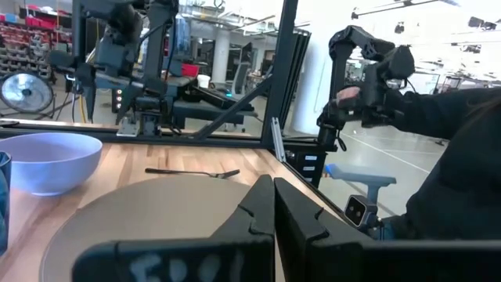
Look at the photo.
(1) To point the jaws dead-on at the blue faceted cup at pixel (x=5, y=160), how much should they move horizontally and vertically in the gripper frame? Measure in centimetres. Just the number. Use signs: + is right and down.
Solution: (-27.6, 5.4)
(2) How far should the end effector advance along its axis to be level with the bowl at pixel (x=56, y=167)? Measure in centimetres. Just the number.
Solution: 21.0
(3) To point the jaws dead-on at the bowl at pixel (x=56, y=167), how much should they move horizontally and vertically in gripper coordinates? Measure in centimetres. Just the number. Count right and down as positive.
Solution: (-27.6, 9.1)
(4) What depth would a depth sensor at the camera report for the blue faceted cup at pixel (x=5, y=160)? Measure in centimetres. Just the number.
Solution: 27.0
